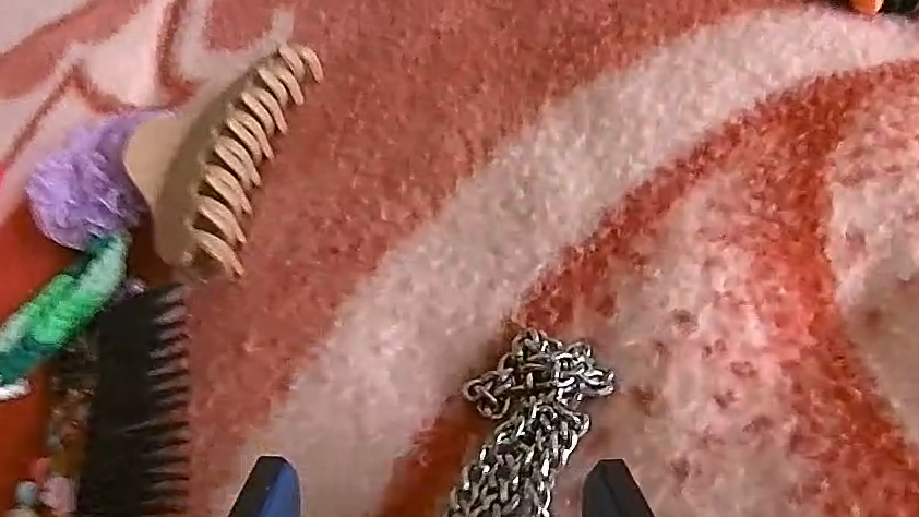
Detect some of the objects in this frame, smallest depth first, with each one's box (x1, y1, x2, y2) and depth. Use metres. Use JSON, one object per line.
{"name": "beige hair claw clip", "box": [122, 44, 322, 279], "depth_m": 0.229}
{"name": "purple scrunchie", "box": [26, 110, 156, 250], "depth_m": 0.251}

